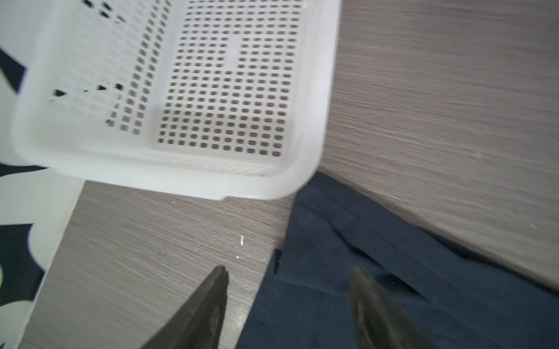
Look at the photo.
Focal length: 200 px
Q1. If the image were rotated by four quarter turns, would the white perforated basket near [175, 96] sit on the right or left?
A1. left

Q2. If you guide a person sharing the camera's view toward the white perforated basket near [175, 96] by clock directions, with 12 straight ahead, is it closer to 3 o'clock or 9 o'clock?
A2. 9 o'clock

